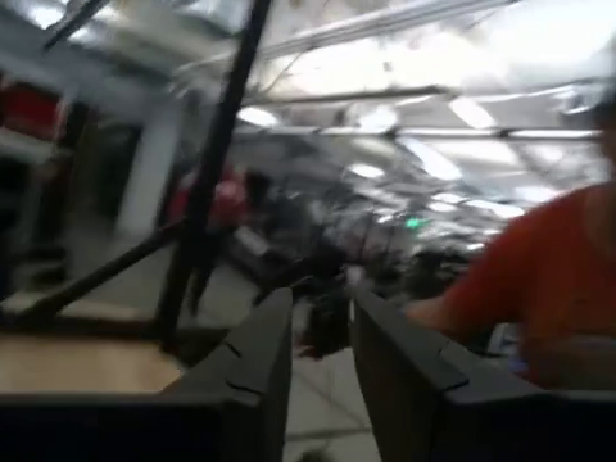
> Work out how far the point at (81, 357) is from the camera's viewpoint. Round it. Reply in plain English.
The camera sees the point at (81, 357) at a depth of 59 centimetres.
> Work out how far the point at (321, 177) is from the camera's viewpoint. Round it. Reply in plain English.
The camera sees the point at (321, 177) at a depth of 460 centimetres.
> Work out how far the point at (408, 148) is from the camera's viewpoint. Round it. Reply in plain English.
The camera sees the point at (408, 148) at a depth of 462 centimetres.
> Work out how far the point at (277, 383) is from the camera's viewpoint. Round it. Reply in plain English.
The camera sees the point at (277, 383) at a depth of 7 centimetres.
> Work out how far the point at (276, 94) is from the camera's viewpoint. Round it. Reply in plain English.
The camera sees the point at (276, 94) at a depth of 456 centimetres.
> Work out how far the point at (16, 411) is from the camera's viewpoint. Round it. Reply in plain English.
The camera sees the point at (16, 411) at a depth of 3 centimetres.
